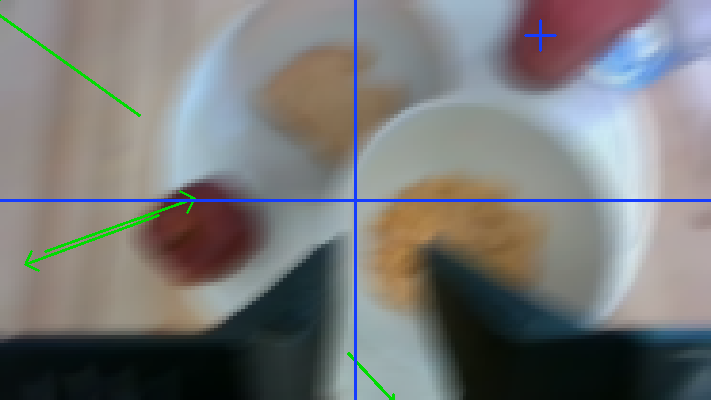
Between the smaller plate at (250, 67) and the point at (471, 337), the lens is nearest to the point at (471, 337).
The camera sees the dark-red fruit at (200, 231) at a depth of 20 cm.
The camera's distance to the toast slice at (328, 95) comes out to 28 cm.
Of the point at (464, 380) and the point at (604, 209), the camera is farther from the point at (604, 209).
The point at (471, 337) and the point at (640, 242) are 25 cm apart.
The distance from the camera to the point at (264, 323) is 6 cm.
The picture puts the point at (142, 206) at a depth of 29 cm.
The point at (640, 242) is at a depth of 25 cm.
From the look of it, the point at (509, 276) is 23 cm from the camera.
